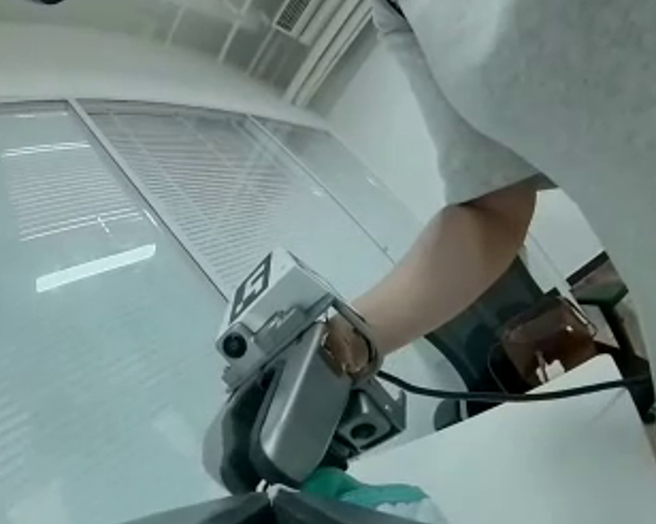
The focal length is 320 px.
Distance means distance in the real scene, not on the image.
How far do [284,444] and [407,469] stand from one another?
416mm

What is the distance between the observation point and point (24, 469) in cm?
29.7

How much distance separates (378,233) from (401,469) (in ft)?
4.844

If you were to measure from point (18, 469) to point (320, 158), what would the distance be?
6.907ft

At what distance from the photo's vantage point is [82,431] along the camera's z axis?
397 millimetres

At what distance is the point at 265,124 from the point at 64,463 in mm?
2003

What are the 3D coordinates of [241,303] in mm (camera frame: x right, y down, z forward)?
(-67, 31, 244)

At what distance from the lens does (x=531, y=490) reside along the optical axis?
23.8 cm

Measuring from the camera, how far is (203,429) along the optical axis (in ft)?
1.775

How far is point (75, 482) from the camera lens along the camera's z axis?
0.337m

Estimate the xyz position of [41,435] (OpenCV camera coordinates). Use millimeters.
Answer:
(-470, 266, 349)

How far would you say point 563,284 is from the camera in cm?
213.0

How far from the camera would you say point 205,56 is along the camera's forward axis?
2.349m

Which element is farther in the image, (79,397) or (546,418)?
(79,397)

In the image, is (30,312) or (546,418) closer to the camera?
(546,418)

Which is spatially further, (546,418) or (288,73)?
(288,73)

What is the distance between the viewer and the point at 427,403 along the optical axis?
1.031 meters

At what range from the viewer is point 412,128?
2.629 metres

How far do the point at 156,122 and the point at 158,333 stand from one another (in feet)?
3.445

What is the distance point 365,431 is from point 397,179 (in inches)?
104.20

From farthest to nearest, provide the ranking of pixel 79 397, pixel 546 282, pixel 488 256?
pixel 546 282 → pixel 79 397 → pixel 488 256

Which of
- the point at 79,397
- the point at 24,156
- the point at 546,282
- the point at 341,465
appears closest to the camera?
the point at 341,465

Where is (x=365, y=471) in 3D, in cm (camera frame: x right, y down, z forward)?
(7.6, 35.9, 48.5)
